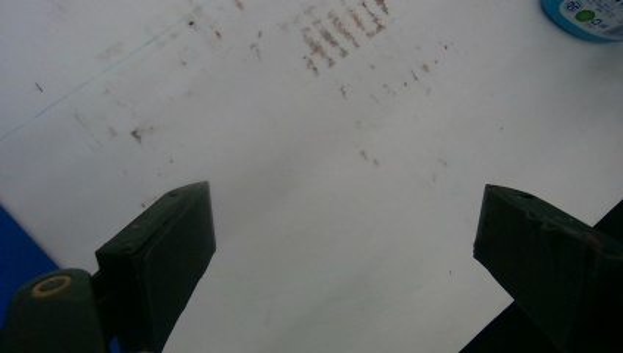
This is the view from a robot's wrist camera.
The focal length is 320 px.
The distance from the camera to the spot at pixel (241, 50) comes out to 20.2 centimetres.
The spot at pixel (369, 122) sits 21.8 centimetres from the camera.
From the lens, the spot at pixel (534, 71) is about 24.2 centimetres away.
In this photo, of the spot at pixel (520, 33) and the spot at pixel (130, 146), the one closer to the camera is the spot at pixel (130, 146).
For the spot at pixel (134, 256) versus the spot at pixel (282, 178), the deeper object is the spot at pixel (282, 178).
